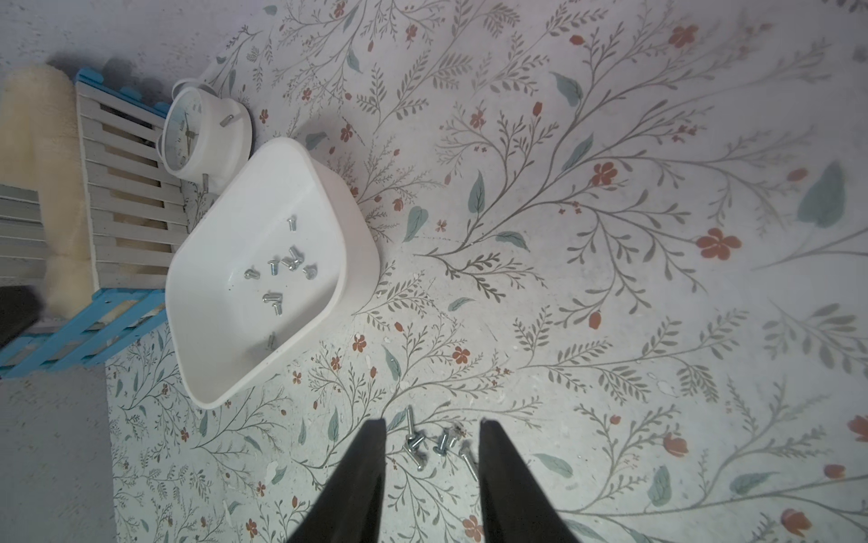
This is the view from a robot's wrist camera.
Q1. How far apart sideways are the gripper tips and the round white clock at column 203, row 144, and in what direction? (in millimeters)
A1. Left: 259 mm

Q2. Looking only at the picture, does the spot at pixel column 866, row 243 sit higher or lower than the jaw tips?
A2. Higher

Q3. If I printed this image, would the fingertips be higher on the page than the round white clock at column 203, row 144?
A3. No

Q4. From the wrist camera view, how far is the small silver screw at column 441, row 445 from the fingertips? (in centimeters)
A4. About 17 cm

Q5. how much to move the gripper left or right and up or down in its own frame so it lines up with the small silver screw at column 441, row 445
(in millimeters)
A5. Right: 8 mm, then down: 145 mm

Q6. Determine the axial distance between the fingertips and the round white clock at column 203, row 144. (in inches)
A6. About 12 in

